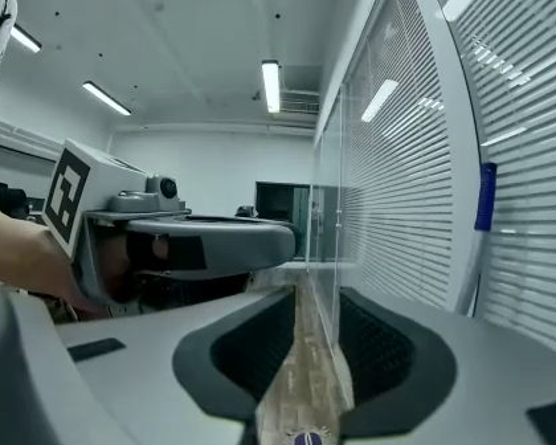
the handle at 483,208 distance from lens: 0.25 m
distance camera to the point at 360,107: 1.09 m
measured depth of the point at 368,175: 0.99 m
